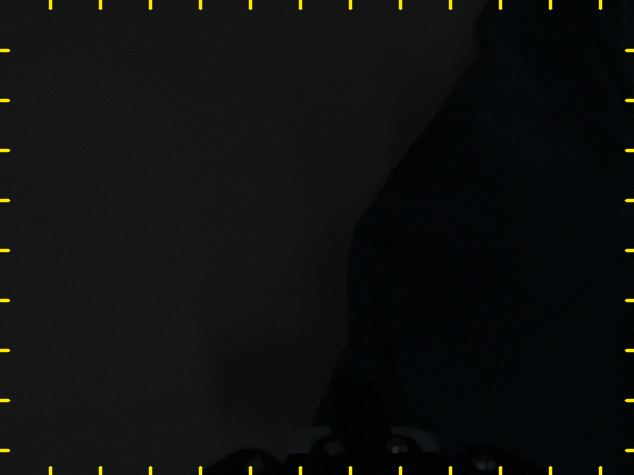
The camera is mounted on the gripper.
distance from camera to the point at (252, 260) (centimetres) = 19.1
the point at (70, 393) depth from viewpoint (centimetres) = 17.6
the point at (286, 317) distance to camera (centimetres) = 18.8
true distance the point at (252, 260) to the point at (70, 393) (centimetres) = 8.5
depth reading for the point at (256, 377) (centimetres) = 18.3
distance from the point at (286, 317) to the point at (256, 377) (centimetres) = 2.6
